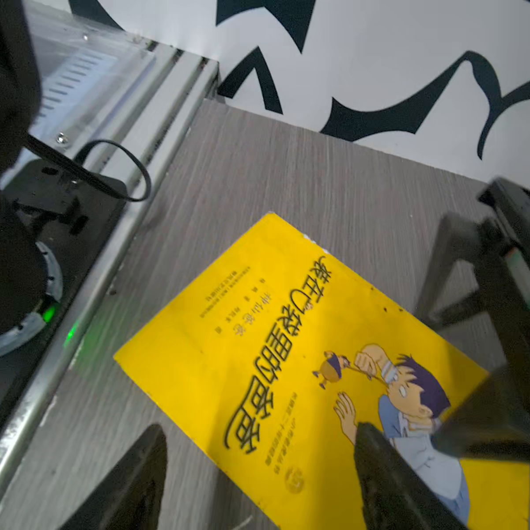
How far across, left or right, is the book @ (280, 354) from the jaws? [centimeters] 1.2 to the right
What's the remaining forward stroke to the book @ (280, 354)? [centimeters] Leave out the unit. 8.1
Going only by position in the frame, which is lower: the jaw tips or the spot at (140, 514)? the spot at (140, 514)
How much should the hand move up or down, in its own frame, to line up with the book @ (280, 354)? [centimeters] 4.1 down
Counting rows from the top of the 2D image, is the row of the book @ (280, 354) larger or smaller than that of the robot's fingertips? smaller
